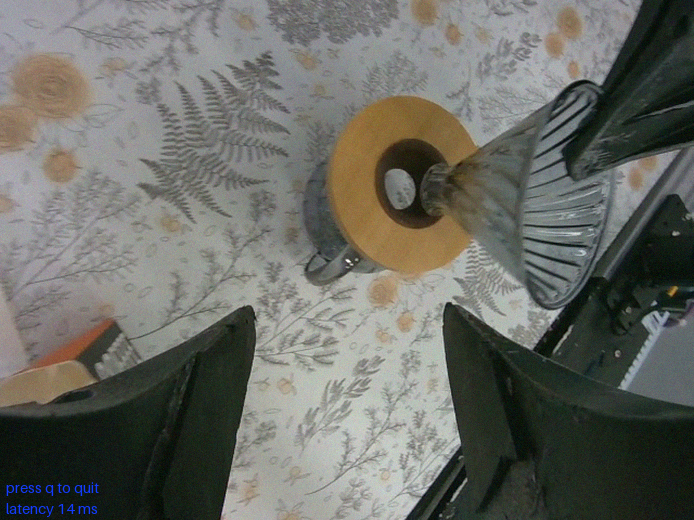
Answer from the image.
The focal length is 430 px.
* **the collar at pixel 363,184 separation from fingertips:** 0.141 m.
